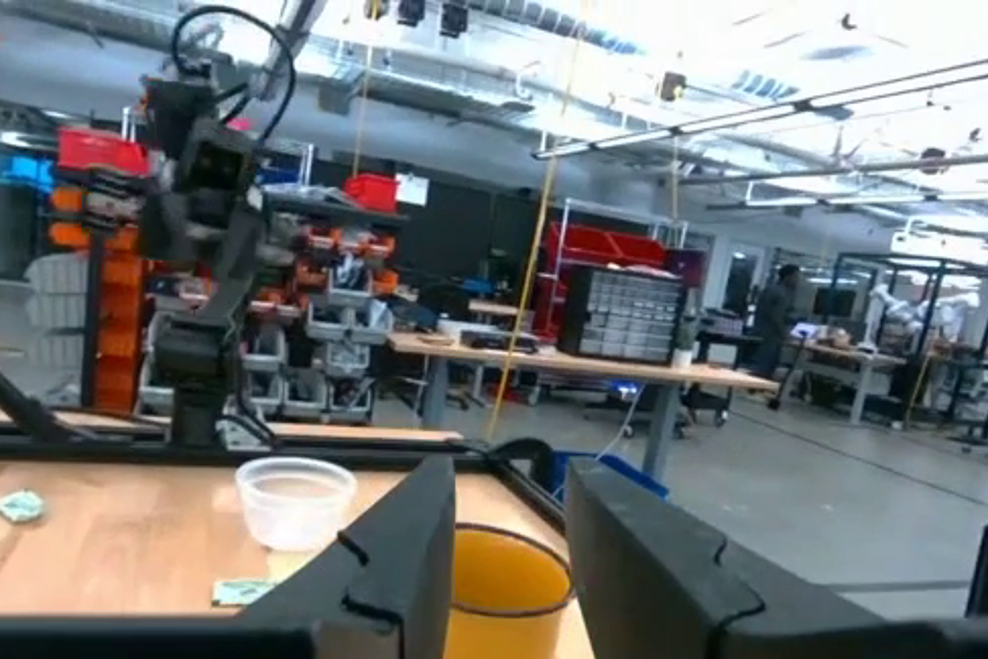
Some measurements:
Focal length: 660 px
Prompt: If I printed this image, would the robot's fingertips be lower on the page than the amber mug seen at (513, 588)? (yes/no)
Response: No.

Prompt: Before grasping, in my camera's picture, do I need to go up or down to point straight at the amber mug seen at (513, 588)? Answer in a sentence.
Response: Shift down.

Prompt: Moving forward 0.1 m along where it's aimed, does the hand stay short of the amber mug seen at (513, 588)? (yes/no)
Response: Yes.

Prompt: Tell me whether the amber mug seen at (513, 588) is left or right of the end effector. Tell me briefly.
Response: Right, as far as I can tell.

